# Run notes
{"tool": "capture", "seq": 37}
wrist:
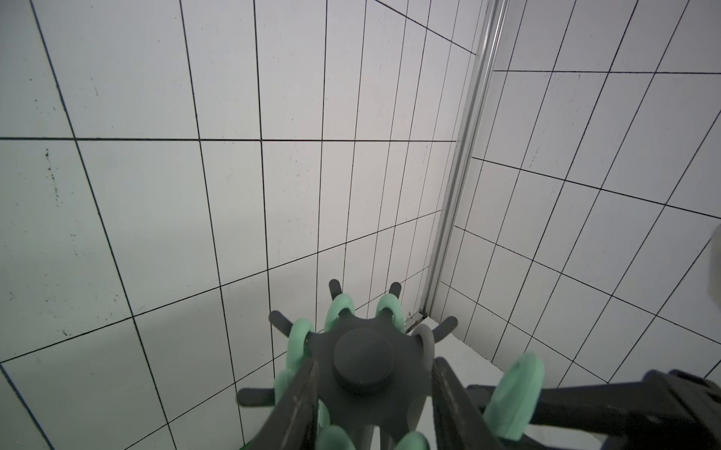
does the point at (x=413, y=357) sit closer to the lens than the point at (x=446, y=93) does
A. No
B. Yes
B
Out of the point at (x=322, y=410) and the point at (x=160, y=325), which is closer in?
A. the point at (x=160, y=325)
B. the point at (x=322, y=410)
B
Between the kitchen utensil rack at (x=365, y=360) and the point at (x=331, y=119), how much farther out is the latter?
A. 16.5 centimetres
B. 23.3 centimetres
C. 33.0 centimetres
B
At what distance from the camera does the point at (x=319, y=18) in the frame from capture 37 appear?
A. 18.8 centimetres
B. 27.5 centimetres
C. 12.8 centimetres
B
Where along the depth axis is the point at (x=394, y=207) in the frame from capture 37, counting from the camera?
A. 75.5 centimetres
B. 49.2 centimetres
B
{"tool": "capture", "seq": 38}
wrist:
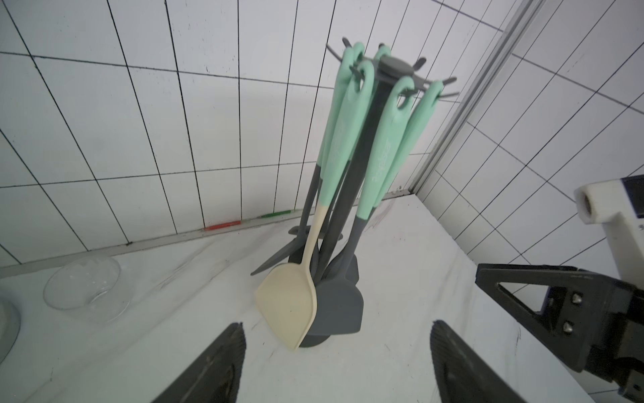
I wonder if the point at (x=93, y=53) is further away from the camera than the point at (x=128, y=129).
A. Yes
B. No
B
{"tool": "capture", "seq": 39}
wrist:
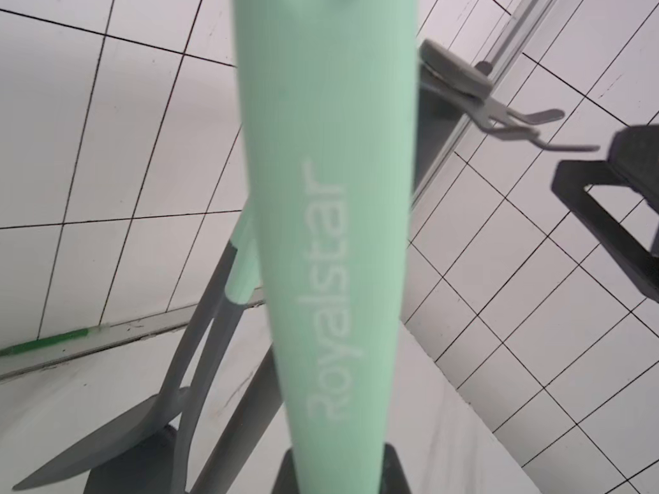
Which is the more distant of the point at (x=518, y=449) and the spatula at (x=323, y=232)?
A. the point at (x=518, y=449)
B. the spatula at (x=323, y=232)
A
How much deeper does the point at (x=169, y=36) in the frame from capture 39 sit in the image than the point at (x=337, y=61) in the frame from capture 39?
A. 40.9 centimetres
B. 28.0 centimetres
B
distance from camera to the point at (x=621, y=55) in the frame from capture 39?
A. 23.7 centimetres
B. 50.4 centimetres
B
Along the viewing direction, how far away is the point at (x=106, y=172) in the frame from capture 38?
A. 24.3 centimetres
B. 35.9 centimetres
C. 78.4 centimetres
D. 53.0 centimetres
B
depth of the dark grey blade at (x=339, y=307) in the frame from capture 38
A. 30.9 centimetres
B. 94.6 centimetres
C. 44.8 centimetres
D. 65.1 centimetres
A
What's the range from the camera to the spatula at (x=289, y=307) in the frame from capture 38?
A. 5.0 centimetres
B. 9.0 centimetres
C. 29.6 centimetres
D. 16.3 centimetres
C
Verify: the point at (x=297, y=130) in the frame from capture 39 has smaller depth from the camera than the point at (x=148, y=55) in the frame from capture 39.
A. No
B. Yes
B
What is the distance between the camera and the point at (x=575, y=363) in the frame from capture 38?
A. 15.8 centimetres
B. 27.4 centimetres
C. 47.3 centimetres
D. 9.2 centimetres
A
